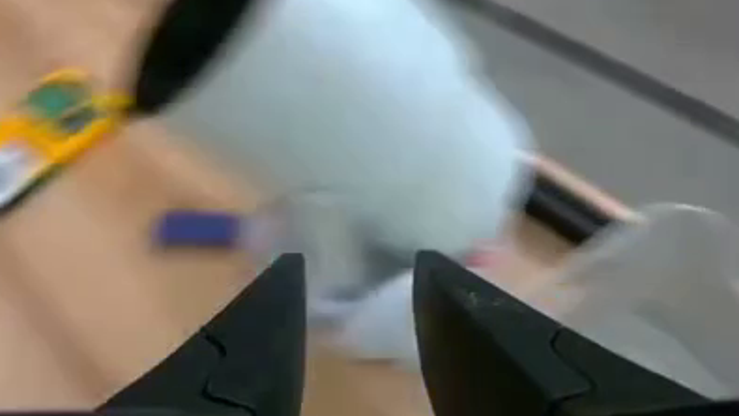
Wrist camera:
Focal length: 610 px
Estimate the camera's range to the point at column 159, row 276. Measure in cm. Format: JSON
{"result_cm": 34.2}
Estimate the camera's range to the point at column 356, row 199. Measure in cm. Format: JSON
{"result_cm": 23.1}
Estimate the camera's range to the point at column 362, row 195. Measure in cm. Format: JSON
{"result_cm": 23.1}
